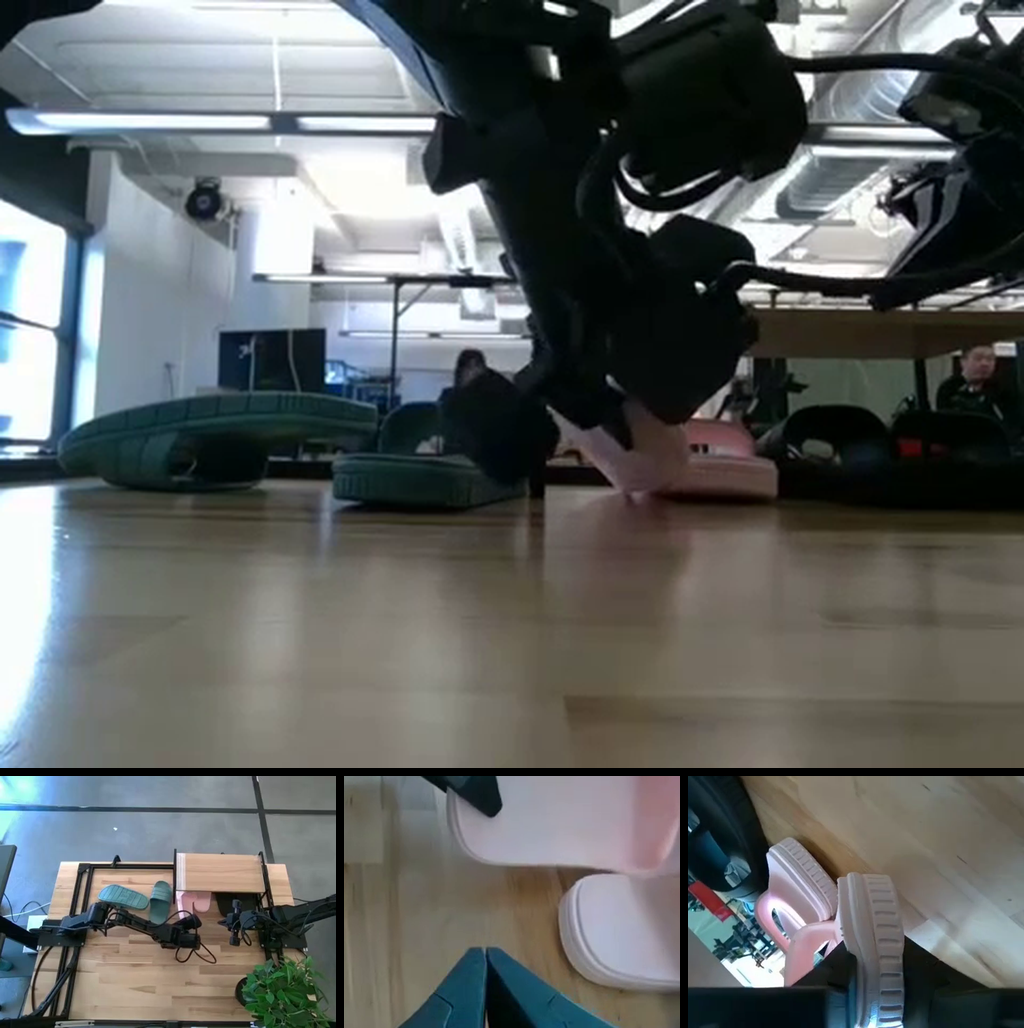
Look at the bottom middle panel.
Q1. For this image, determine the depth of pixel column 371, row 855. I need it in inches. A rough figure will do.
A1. 10 in

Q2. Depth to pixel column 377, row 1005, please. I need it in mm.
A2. 200 mm

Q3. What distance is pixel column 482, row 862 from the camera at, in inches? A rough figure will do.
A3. 10 in

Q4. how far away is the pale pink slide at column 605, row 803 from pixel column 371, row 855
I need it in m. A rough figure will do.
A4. 0.17 m

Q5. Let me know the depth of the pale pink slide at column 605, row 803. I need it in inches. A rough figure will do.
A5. 11 in

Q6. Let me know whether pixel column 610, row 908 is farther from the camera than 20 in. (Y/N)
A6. N

